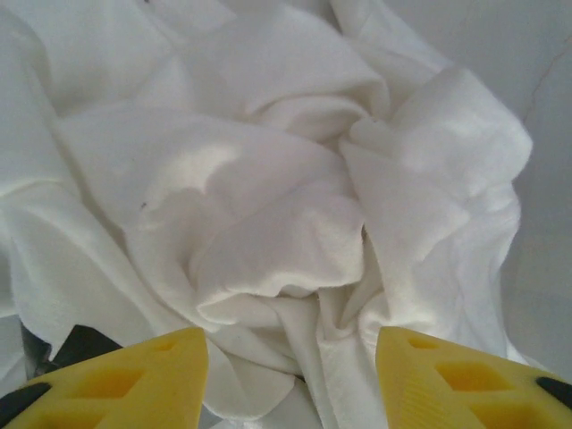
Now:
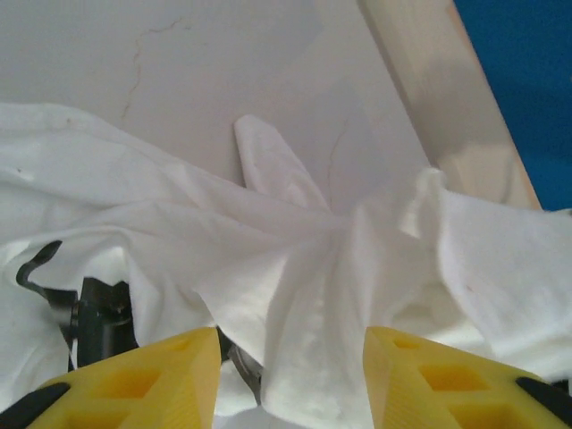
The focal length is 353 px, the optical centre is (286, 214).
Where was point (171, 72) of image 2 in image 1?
out of view
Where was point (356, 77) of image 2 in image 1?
out of view
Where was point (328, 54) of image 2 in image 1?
out of view
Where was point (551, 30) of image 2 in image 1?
out of view
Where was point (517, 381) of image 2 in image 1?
on the gripper
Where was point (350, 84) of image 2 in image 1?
out of view
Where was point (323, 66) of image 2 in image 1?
out of view
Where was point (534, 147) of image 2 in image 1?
out of view
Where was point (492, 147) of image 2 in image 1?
out of view
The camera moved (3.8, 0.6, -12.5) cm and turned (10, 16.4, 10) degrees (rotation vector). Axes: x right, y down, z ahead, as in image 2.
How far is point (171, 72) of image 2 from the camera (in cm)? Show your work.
Same point in image 1: out of view, so can't triangulate
Depth ≈ 34.8 cm
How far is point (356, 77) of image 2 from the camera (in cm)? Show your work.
Same point in image 1: out of view, so can't triangulate
Depth ≈ 57.2 cm
